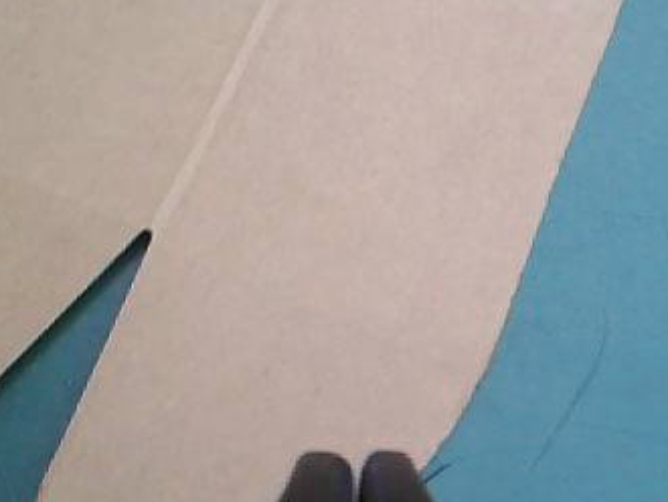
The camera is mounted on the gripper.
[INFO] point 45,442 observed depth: 0.260 m
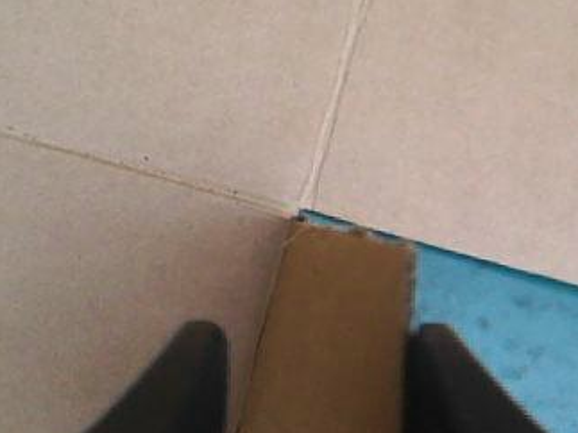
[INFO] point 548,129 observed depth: 0.215 m
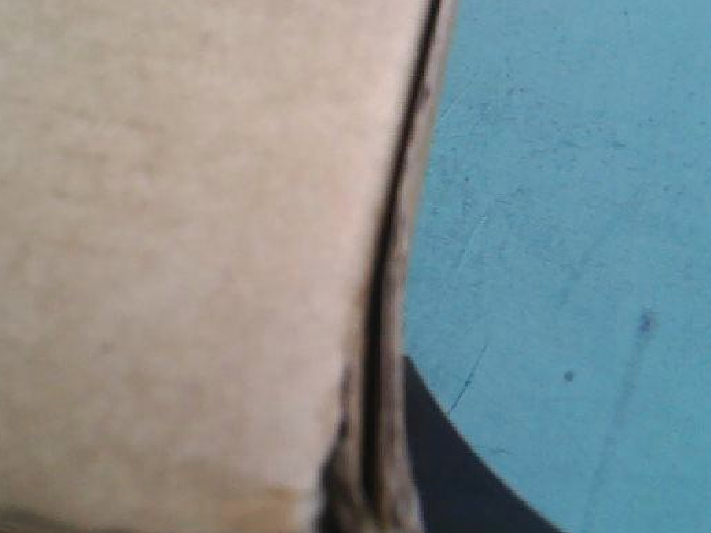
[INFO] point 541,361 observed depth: 0.257 m
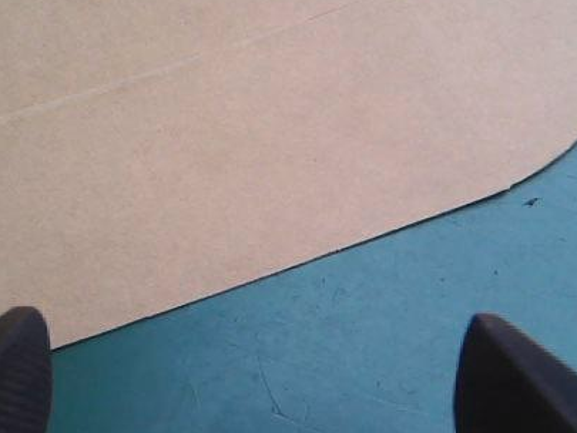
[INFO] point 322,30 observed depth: 0.296 m
